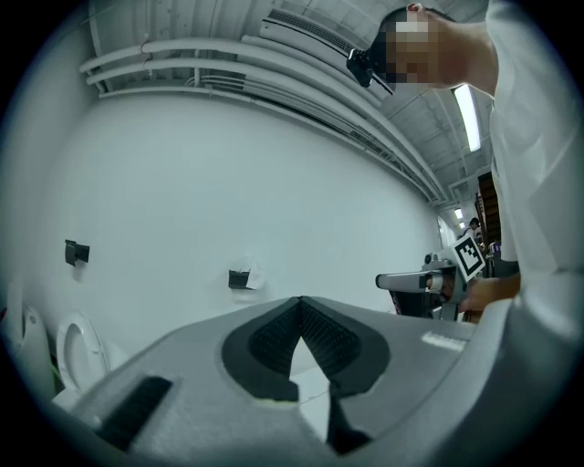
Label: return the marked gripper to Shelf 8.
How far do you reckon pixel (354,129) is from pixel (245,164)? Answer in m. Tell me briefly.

About 1.358 m.

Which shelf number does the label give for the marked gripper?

The label says it goes on shelf 8.

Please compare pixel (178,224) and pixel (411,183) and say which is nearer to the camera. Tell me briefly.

The nearer one is pixel (178,224).

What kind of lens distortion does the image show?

Strong fisheye curvature with dark corners.

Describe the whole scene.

A fisheye view looks past a gripper's dark ridged fingers toward a plain pale wall with pipes running along the top. On the right, a person in a white top wears a dark device on their head and has a hand near a device with a square black-and-white marker. A white oval ring-shaped object is at the lower left, and two small dark pieces are fixed to the wall.

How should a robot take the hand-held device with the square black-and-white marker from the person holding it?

Gently, after they let go, without covering the marker.

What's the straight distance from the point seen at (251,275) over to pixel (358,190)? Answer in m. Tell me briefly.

Best guess: 1.293 m.

